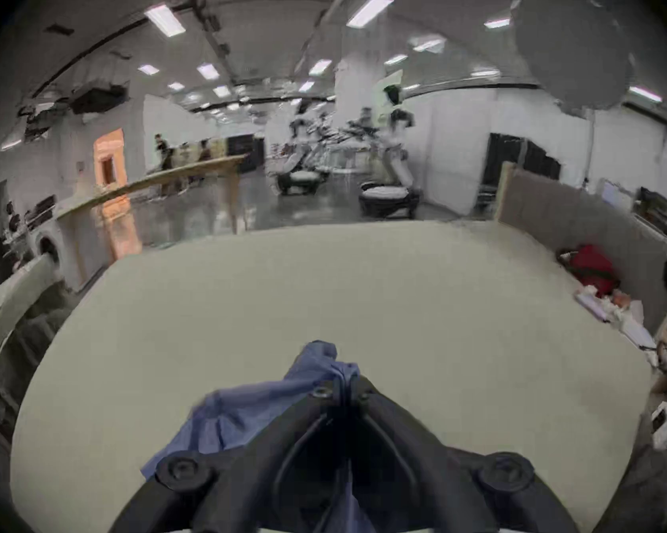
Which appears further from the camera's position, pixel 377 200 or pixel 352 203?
pixel 352 203

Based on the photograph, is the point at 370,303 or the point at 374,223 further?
the point at 374,223

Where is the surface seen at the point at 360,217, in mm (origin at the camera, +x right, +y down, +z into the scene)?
(302, -564, 2548)

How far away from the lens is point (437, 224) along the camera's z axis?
39.15 inches

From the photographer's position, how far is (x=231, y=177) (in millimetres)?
1414

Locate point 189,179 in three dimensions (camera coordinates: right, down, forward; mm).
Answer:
(-3843, -2351, 4993)

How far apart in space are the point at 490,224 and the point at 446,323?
971 millimetres

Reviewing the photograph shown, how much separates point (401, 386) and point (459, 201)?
302.5cm

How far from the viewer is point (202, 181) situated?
532.1cm

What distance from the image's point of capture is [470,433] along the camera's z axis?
0.210 meters

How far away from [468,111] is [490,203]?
1.885 m

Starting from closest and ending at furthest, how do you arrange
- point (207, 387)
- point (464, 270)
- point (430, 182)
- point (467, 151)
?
point (207, 387)
point (464, 270)
point (467, 151)
point (430, 182)

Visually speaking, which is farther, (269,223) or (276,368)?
(269,223)

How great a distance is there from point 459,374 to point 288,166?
365.3cm

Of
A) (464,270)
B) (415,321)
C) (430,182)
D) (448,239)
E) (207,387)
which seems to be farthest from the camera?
(430,182)

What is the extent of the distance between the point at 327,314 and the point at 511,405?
1.235ft

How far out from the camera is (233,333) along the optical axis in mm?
391

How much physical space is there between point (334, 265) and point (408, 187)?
86.66 inches

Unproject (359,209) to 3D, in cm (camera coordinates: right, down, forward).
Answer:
(33.0, -73.5, 282.3)

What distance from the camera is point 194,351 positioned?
34.6cm

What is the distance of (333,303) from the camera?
473mm

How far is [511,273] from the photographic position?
0.587 metres

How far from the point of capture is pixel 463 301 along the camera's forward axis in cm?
47.1
